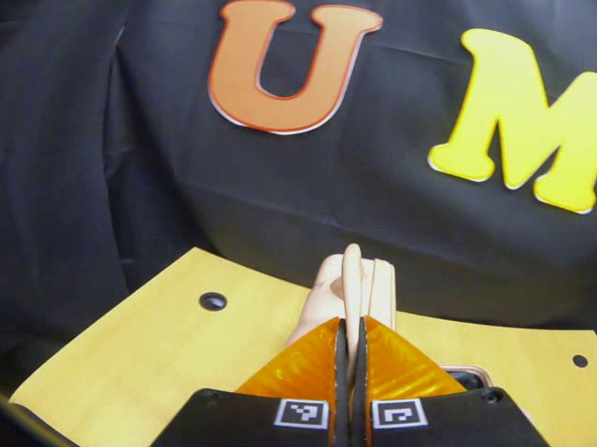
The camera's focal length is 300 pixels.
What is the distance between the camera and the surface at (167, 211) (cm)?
roughly 68.1 centimeters

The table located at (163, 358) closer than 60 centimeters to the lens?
yes

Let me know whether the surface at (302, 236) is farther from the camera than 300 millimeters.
yes

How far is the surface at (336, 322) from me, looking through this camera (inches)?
roughly 5.4 inches

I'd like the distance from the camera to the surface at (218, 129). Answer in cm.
roughly 53.0 centimeters

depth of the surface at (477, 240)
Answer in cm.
roughly 45.5 centimeters

